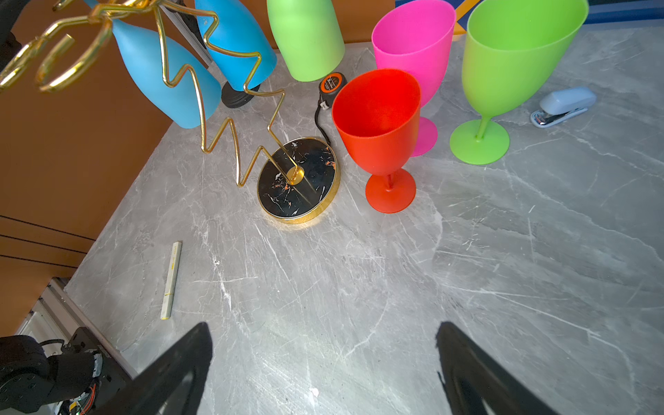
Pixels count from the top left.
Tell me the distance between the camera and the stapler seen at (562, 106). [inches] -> 11.4 inches.
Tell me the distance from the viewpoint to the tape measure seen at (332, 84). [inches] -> 17.6 inches.
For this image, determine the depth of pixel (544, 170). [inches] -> 11.8 inches.
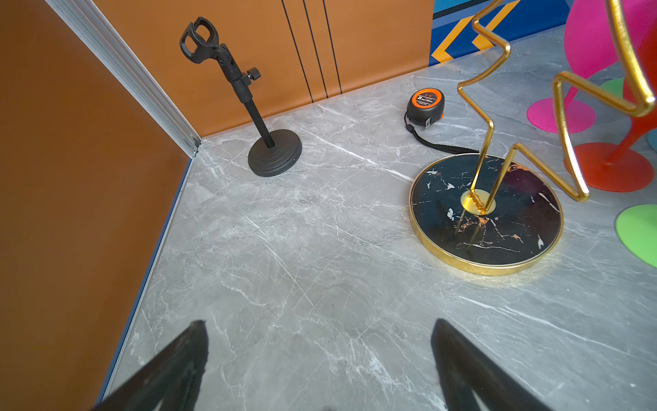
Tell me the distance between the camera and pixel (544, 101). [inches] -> 14.0 inches.
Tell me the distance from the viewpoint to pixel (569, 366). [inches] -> 7.8 inches.
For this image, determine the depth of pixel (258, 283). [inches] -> 12.6 inches.
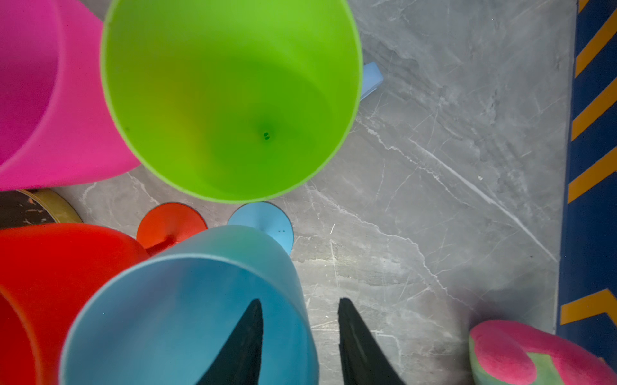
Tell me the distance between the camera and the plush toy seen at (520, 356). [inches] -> 7.4 inches.
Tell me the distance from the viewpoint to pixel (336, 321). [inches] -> 9.8 inches.
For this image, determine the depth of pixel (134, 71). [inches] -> 3.0 inches.
